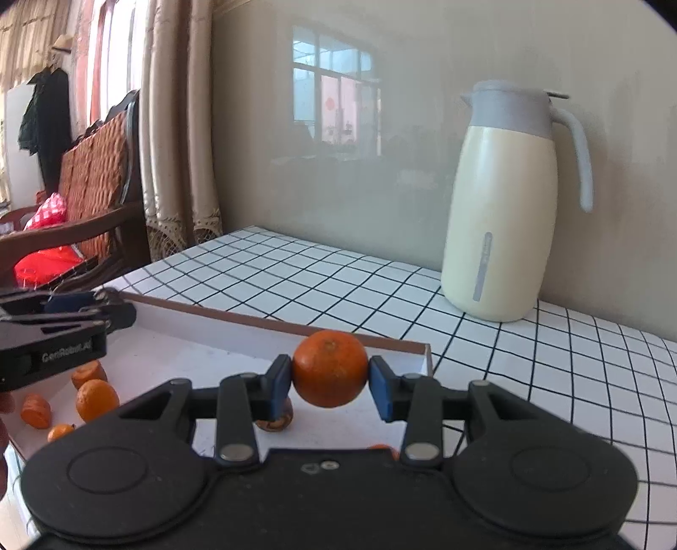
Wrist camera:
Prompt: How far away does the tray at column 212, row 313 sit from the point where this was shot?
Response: 28.1 centimeters

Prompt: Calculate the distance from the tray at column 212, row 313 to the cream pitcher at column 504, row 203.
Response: 31.1 centimeters

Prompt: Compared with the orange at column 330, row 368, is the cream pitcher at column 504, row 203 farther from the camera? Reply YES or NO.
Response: YES

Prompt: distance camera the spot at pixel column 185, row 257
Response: 51.6 centimeters

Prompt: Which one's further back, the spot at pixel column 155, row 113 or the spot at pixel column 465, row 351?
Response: The spot at pixel column 155, row 113

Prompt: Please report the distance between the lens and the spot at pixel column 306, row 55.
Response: 46.0 centimeters

